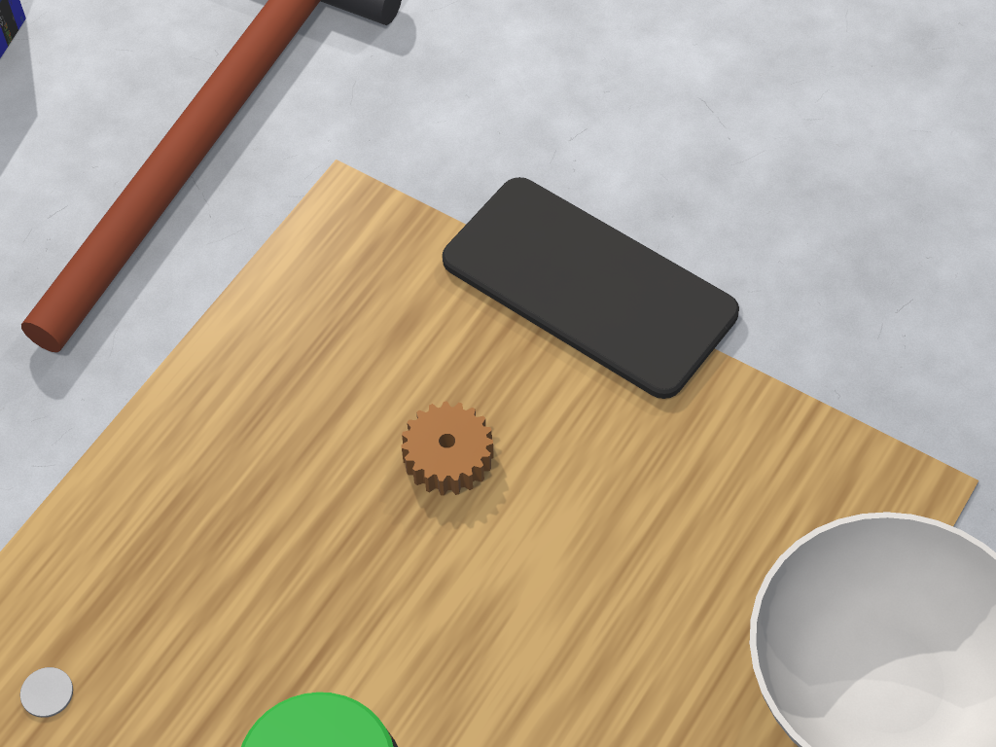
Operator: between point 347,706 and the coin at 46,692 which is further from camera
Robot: the coin at 46,692
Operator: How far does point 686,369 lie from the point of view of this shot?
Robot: roughly 95.8 cm
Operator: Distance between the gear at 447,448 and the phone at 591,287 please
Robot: roughly 13.0 cm
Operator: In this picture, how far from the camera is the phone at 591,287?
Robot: roughly 98.7 cm
